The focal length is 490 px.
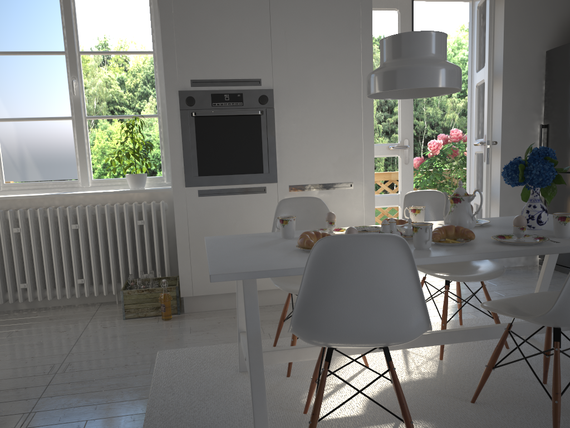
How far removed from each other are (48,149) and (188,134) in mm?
1266

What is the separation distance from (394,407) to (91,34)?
444 inches

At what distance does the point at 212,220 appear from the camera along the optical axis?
3275 mm

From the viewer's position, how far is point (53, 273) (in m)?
3.60

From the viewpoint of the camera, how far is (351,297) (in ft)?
4.74

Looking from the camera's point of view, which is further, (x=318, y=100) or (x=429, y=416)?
(x=318, y=100)

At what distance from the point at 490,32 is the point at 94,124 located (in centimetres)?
945

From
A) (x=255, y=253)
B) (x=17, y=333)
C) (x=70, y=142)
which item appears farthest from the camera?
(x=70, y=142)

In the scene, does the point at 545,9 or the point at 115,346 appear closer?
the point at 115,346

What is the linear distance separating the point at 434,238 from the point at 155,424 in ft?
4.27

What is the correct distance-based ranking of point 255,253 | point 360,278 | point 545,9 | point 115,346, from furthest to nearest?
point 545,9
point 115,346
point 255,253
point 360,278

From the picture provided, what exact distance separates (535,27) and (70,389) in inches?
168

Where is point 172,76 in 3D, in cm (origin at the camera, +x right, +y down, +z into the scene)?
(-71, -98, 310)

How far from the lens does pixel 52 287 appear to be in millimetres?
3538

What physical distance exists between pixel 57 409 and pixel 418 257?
162cm

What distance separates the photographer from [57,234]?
3540mm

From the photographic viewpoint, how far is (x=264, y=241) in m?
2.15

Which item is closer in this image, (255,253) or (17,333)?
(255,253)

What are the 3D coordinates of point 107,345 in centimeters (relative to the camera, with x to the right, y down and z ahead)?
(-102, 64, 282)

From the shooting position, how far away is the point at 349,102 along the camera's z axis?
10.9 ft

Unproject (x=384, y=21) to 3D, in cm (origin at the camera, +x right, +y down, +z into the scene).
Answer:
(258, -547, 1275)

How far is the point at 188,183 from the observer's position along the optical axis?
3.20 metres

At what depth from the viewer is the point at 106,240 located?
144 inches
